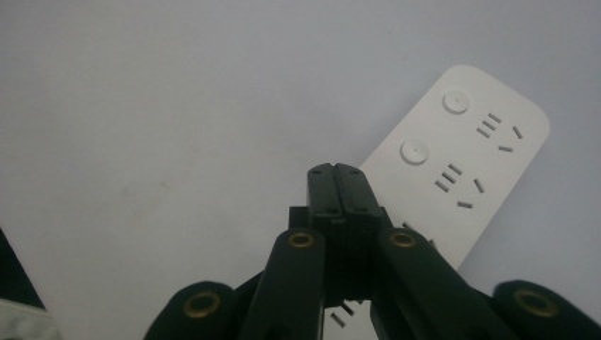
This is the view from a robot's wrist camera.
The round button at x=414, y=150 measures 1.4 centimeters across.
